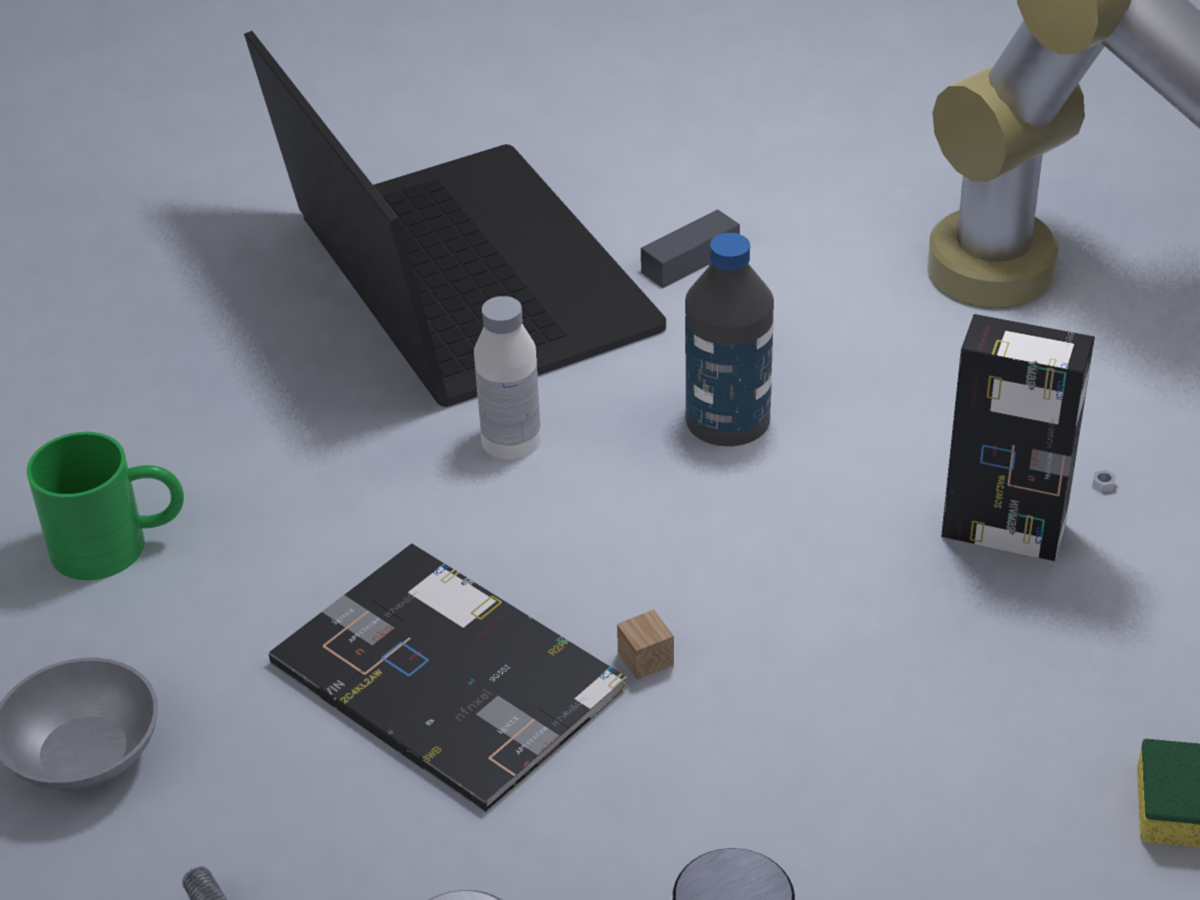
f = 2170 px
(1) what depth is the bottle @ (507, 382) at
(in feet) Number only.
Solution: 5.5
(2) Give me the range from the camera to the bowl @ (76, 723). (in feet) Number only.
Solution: 5.0
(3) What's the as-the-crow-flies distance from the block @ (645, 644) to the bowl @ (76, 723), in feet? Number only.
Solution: 1.3
